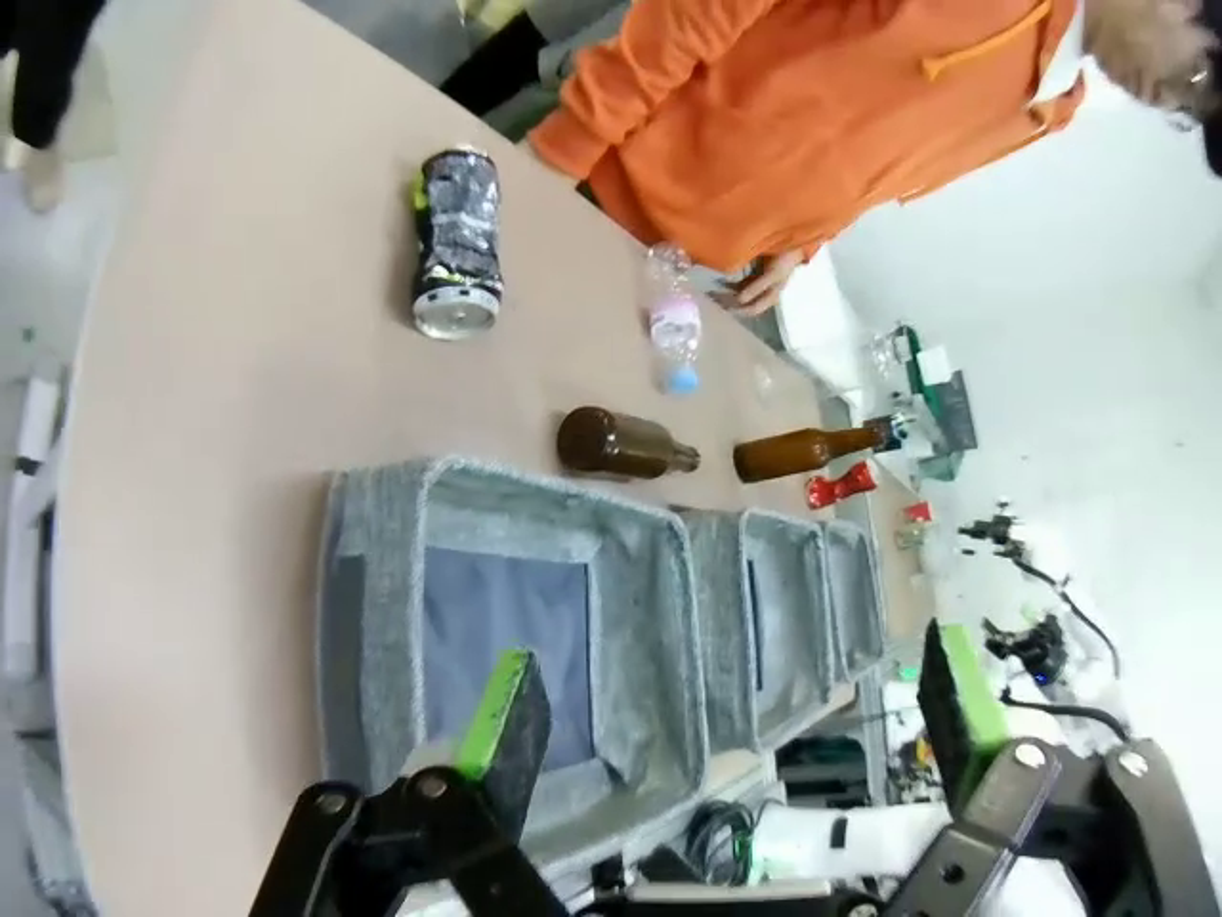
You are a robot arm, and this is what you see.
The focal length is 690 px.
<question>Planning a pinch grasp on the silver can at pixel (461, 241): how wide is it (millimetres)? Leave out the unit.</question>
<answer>55</answer>
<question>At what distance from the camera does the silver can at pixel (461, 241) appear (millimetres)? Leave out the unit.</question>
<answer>436</answer>
